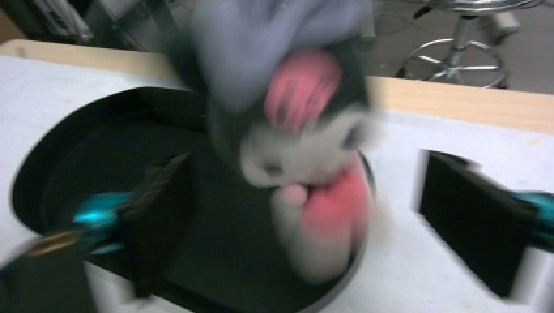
Report the depth value at point 93,48. Use a full sentence. -> Along the camera's viewing axis, point 93,48 is 18.9 in out.
Answer this for the image: point 457,93 closer to the camera than point 16,69? Reply YES or NO. -> YES
Compute the depth of point 63,89 in camera coordinates. Use a full sentence. -> The estimated depth of point 63,89 from the camera is 14.7 in.
Point 110,226 closer than 4 in to the lens? Reply YES or NO. -> YES
How much distance separates the camera from point 135,223? Use a full sentence. -> Looking through the camera, point 135,223 is about 2.5 in away.
How far apart are point 16,69 and point 457,93 in real space, point to point? Use a full sentence. -> Going straight from point 16,69 to point 457,93 covers 23.9 in.
Does point 216,72 fall at a range of less than 7.7 in from the camera? Reply YES or NO. -> YES
